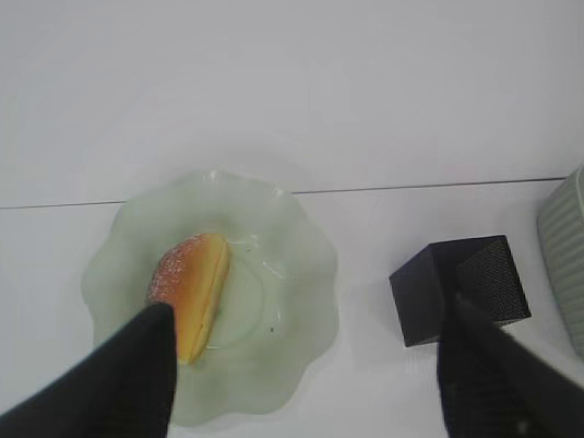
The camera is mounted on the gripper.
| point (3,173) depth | 20.9 in |
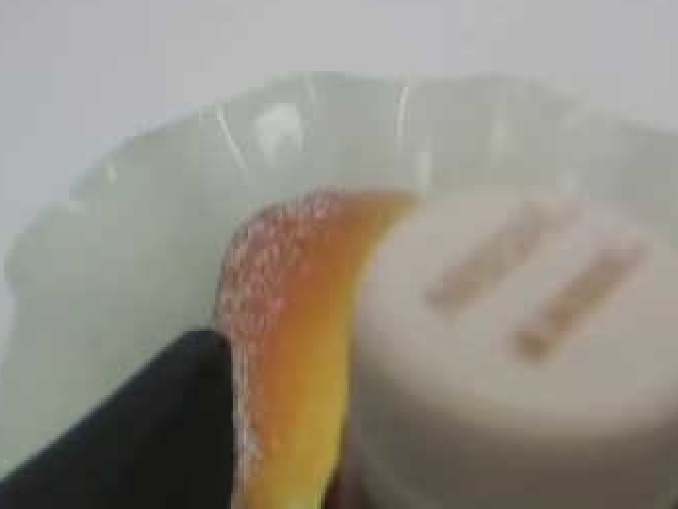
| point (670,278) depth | 3.6 in |
